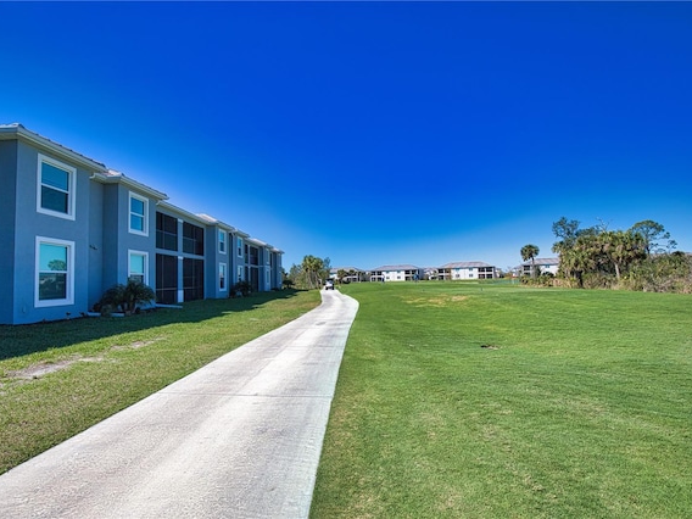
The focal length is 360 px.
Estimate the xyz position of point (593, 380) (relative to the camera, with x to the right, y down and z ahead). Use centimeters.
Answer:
(379, 186, 561)

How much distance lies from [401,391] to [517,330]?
7.41 m

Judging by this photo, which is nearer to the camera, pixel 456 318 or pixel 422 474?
pixel 422 474

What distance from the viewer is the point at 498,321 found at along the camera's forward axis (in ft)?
42.8

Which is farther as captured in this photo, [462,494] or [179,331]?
[179,331]

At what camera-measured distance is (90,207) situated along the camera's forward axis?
1472 centimetres

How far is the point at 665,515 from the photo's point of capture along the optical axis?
7.61ft

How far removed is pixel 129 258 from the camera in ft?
53.8

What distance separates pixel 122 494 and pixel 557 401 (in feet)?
15.6

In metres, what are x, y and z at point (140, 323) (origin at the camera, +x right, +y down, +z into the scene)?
(-6.96, 2.18, 11.93)

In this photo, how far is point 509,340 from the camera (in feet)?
31.8

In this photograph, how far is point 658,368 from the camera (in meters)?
6.25

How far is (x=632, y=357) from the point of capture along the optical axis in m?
7.08

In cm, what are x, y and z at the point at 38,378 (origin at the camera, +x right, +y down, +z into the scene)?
(-476, 184, 540)

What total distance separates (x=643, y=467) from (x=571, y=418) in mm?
1090

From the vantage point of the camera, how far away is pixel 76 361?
6568 millimetres

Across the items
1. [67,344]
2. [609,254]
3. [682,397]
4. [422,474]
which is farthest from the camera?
[609,254]

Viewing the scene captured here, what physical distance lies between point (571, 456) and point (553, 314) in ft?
36.8

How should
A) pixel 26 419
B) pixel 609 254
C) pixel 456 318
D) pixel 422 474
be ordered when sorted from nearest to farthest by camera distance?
pixel 422 474 → pixel 26 419 → pixel 456 318 → pixel 609 254

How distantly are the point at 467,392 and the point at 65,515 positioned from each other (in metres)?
4.40

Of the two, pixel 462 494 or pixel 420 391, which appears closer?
pixel 462 494

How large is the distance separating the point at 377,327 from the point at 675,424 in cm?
880

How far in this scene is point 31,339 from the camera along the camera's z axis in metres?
8.46
